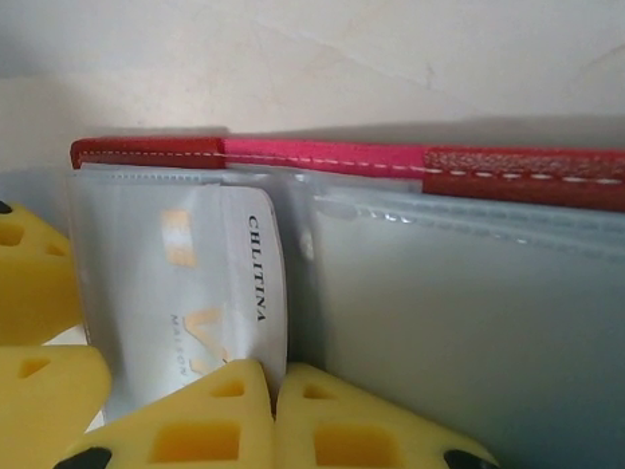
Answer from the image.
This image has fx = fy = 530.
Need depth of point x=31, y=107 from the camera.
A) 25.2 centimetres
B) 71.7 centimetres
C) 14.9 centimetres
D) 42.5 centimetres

C

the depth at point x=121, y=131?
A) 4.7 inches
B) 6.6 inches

A

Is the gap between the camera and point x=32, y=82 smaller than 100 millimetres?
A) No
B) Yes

A

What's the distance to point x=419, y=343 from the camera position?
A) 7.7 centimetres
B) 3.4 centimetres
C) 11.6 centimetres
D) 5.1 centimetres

A

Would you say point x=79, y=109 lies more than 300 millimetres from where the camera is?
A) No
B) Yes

A

